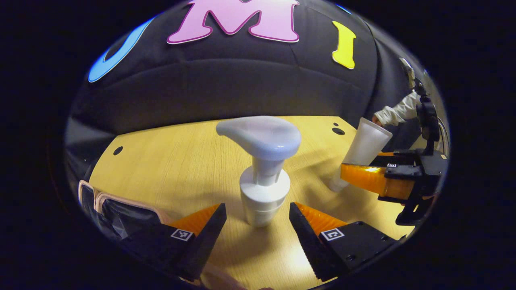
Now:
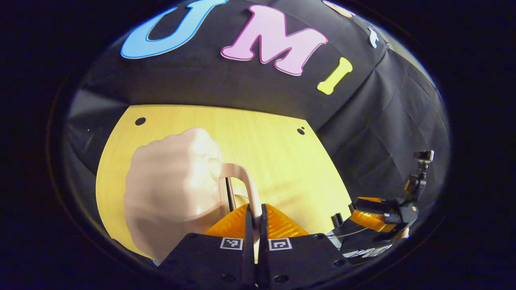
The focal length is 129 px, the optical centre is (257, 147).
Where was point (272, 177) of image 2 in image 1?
hidden
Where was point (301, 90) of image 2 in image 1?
[313, 66]
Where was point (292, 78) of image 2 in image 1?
[289, 47]
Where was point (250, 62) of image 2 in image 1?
[210, 38]
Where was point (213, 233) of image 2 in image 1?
on the gripper
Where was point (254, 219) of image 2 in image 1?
on the gripper
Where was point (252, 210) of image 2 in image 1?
on the gripper
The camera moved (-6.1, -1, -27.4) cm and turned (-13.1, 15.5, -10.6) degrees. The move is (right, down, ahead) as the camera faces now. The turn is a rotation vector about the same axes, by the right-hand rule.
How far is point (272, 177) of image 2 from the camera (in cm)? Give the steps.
Match in image 1: hidden, so can't triangulate
Estimated depth ≈ 46.4 cm
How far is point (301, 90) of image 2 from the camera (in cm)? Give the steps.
Match in image 1: (313, 66)
Lens distortion: too large to triangulate
Estimated depth ≈ 54.1 cm
